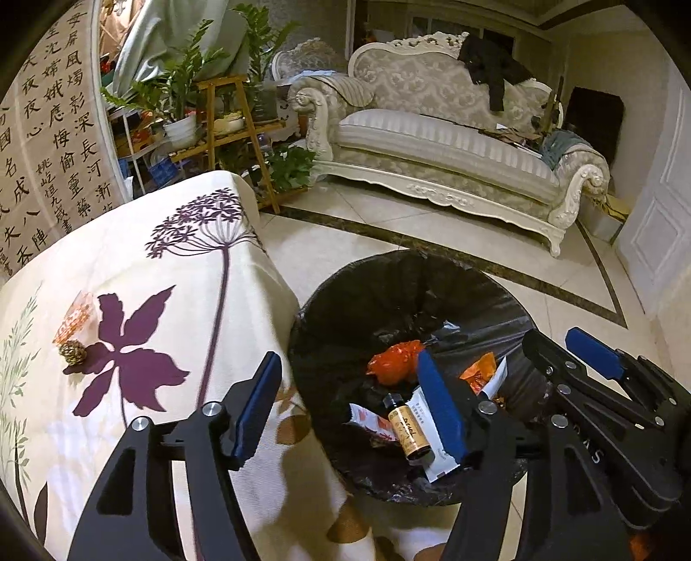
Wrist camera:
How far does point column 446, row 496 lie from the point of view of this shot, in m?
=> 0.137
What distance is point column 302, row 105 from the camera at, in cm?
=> 121.7
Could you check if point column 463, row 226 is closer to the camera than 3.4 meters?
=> Yes.
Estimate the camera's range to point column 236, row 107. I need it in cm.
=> 88.0
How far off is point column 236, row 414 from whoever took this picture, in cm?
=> 7.4
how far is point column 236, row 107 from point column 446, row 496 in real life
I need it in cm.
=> 133.1
